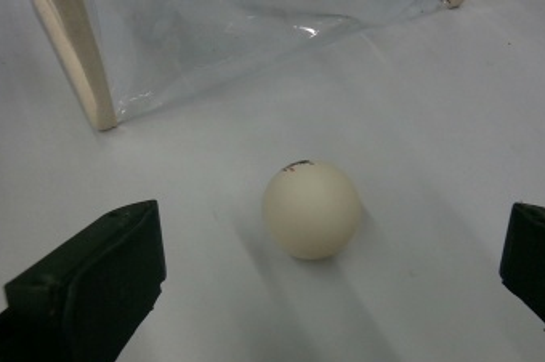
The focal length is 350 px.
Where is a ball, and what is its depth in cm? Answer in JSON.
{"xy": [311, 210], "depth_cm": 12.5}
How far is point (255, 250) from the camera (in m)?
0.152
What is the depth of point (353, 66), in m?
0.207
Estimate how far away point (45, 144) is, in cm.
17.2
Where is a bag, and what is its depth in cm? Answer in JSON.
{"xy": [204, 48], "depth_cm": 20.8}
